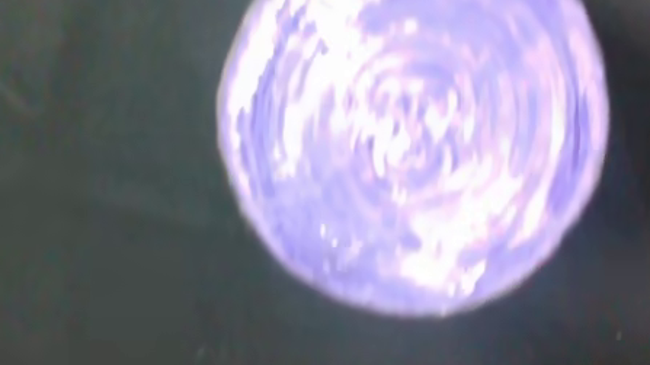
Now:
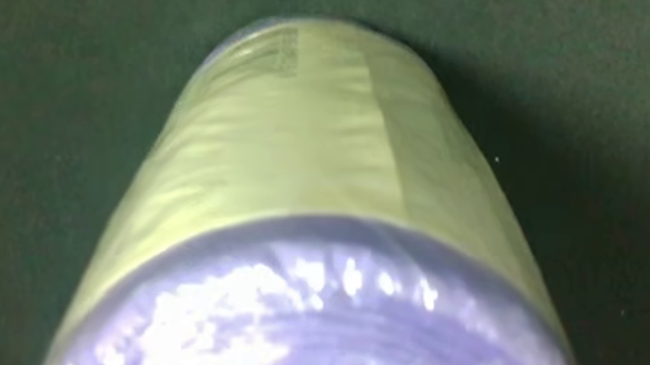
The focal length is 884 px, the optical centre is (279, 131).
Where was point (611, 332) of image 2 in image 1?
[649, 193]
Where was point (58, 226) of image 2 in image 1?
[189, 113]
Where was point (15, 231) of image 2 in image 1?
[154, 119]
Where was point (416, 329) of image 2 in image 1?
out of view
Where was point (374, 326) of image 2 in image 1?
out of view
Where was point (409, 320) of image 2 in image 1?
out of view
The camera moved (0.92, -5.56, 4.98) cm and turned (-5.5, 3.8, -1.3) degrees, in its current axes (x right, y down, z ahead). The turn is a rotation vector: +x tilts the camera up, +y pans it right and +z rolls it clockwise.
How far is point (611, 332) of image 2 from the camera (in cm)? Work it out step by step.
In image 1: (649, 193)
Lens distortion: small
With the camera's turn undone = (649, 193) rotated by (5.5, -3.8, 1.3) degrees = (581, 115)
Shift in y = 115 - 332 = -217 px
Pixels from centre = 115 - 131 = -16 px
Depth = (focal length * move down - pixels from centre * move ahead) / shift = (884 * (-5.56) - (-16) * 4.98) / (-217) = (-4915.04 - (-79.68)) / (-217) = -4835.36 / (-217) = 22.3 cm
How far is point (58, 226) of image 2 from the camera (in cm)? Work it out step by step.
In image 1: (189, 113)
Lens distortion: small
With the camera's turn undone = (189, 113) rotated by (5.5, -3.8, 1.3) degrees = (130, 24)
Shift in y = 24 - 226 = -202 px
Pixels from centre = 24 - 131 = -107 px
Depth = (focal length * move down - pixels from centre * move ahead) / shift = (884 * (-5.56) - (-107) * 4.98) / (-202) = (-4915.04 - (-532.86)) / (-202) = -4382.18 / (-202) = 21.7 cm
